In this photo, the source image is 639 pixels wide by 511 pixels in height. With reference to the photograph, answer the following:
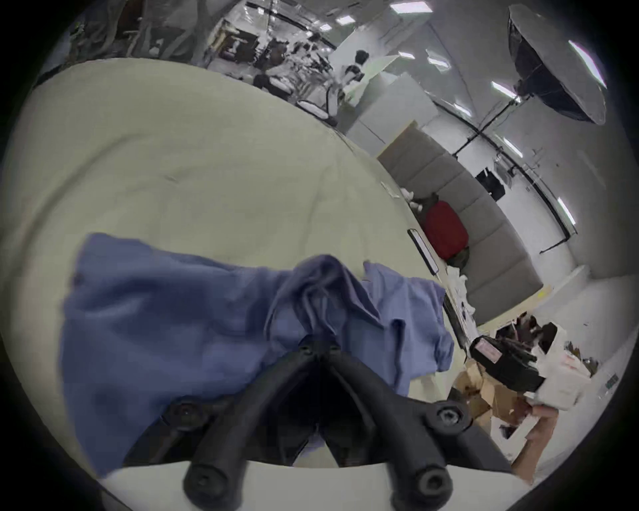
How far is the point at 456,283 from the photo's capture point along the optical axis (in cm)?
58.2

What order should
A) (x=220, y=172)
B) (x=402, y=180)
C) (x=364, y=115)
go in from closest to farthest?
(x=220, y=172) < (x=402, y=180) < (x=364, y=115)

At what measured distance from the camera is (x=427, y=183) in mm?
814

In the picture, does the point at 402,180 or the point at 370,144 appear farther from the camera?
the point at 370,144

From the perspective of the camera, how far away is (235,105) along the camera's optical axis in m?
0.319

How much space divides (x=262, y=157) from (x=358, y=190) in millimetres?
257

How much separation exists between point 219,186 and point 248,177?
48 mm

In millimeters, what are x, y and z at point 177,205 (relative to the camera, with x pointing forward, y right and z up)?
(127, -120, 43)

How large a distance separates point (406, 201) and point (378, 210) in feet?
1.507

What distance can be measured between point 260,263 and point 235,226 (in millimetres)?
41

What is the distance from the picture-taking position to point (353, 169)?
0.525 metres

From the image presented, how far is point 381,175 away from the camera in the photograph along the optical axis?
2.633ft

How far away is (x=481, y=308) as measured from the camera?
569 mm

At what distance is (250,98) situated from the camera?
0.418 m

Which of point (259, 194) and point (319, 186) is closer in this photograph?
point (259, 194)

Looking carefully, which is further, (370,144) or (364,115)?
(370,144)

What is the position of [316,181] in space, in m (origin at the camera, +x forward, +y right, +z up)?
(0.310, -0.007, 0.128)

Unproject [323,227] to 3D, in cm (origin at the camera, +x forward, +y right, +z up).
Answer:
(24.5, 0.5, 3.7)

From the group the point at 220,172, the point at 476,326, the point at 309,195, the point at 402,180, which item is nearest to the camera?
the point at 220,172

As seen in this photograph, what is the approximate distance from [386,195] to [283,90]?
3.290 meters

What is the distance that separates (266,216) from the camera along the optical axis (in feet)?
0.621

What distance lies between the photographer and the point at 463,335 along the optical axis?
0.398m

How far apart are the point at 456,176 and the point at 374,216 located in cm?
67.1
